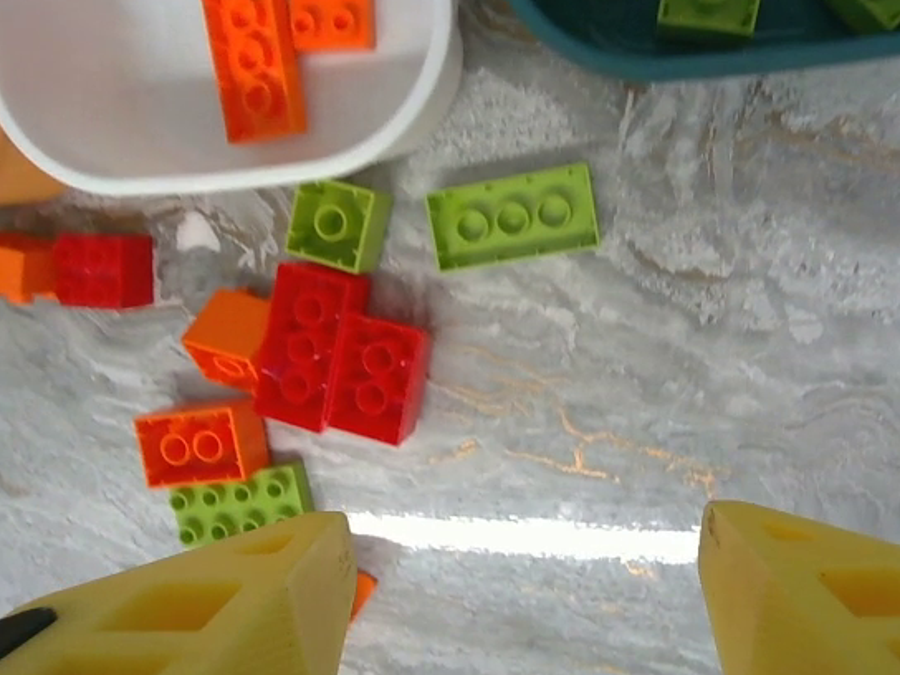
In this view, are the fingertips located to the left of the red block near (315, 296)? Reply YES or NO. NO.
To get to the red block near (315, 296) in this view, which way must the dark teal tray near (603, 28) slide, left or right? left
With the red block near (315, 296) as the fixed target, is the dark teal tray near (603, 28) moved down or up in the image? down
